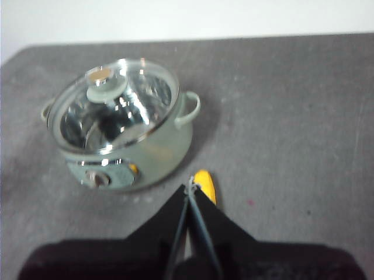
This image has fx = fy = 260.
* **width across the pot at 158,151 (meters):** 0.227
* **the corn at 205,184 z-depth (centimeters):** 43.5
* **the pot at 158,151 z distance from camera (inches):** 16.7
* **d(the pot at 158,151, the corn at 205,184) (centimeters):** 9.5
